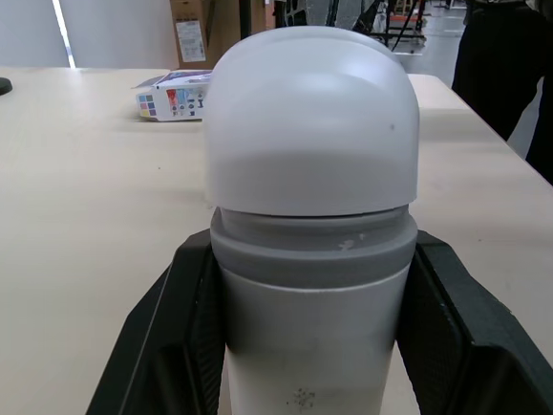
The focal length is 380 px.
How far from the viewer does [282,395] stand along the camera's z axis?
7.9cm

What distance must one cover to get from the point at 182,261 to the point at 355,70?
0.048 m

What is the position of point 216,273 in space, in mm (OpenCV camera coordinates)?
(-12, 13, 75)

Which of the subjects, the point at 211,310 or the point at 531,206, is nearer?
the point at 211,310

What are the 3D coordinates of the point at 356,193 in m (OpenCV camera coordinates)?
(0.013, -0.002, 0.063)

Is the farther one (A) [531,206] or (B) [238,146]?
(A) [531,206]

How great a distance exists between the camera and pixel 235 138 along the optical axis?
65 mm

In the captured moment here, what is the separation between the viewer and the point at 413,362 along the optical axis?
0.252 ft

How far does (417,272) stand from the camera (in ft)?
0.237

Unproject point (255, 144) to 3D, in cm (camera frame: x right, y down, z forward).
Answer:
(-0.4, -1.0, 6.3)

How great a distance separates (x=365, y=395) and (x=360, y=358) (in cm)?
1.3

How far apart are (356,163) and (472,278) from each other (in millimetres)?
31

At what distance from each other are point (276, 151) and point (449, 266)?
3.9cm

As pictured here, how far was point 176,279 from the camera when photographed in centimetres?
6.9

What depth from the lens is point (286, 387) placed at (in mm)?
77

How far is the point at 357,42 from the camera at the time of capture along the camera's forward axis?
0.071 meters

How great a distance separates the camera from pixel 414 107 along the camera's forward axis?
72 millimetres

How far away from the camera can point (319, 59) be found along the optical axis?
6.6 cm

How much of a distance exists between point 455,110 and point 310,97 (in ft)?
1.346

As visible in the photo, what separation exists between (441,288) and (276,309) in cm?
3.0
